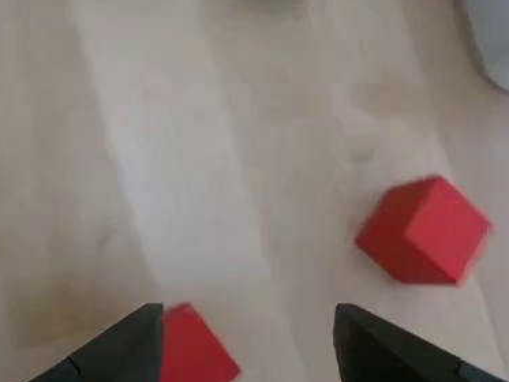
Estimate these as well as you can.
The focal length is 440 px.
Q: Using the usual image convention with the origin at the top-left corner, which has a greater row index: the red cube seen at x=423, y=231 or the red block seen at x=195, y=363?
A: the red block
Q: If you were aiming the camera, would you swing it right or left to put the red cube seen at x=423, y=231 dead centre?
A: right
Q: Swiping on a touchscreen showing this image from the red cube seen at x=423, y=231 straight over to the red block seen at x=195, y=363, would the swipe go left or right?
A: left
